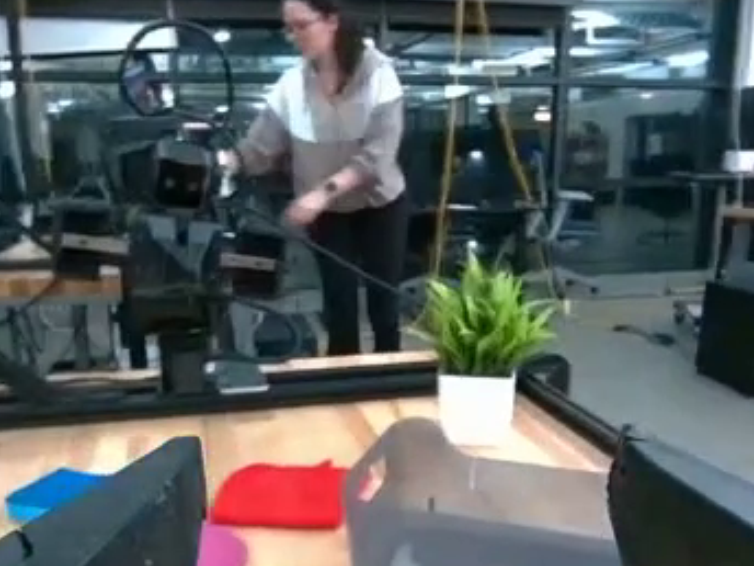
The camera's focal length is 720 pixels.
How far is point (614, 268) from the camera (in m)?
5.136
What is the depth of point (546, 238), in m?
4.934
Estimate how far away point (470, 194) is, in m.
4.604
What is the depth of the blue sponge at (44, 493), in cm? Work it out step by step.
Physical size ≈ 6.3 cm
Edge pixels: (8, 512), (87, 473)
Size in pixels = √((87 - 8)² + (512 - 473)²) = 88 px
Depth = focal length · physical size / size in pixels = 720 · 6.3 / 88 = 51.5 cm
